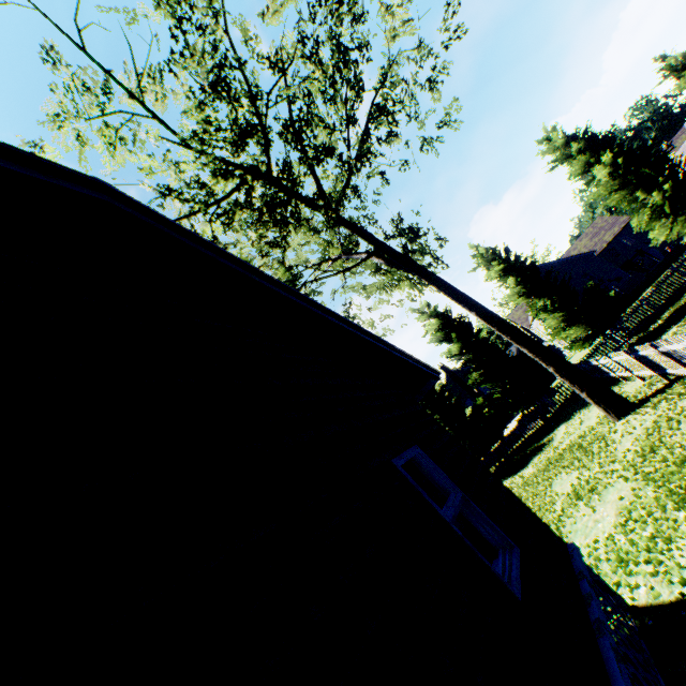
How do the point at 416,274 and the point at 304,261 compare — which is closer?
the point at 416,274

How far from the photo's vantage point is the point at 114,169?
1269 centimetres

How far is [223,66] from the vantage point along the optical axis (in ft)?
38.7

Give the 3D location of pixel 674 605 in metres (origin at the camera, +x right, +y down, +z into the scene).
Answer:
(4.24, 3.35, 4.38)

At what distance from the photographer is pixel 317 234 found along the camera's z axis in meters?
19.5

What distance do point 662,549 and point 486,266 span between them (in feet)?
83.5

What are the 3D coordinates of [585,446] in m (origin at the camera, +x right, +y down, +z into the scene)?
(8.44, 3.60, 11.93)

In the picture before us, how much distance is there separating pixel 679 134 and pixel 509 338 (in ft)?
236

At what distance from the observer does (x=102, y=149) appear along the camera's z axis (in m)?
12.4

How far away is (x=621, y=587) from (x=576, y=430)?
1128 centimetres

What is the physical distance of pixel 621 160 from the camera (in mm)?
22438

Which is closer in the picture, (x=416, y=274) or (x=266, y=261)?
(x=416, y=274)

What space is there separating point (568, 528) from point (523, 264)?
22323 millimetres

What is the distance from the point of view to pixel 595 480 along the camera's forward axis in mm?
9211

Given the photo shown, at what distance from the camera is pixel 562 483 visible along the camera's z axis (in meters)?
11.1

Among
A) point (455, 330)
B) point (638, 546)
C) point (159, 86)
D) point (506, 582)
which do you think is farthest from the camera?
point (455, 330)

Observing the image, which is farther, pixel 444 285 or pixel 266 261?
pixel 266 261

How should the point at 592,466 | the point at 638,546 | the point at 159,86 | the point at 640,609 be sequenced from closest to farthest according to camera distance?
the point at 640,609, the point at 638,546, the point at 592,466, the point at 159,86

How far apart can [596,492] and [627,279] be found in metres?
45.5

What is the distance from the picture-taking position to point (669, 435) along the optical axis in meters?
7.83

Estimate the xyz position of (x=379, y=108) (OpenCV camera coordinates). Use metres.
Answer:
(1.37, -8.68, 12.72)

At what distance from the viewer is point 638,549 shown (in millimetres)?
5832

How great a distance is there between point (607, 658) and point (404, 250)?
614 inches
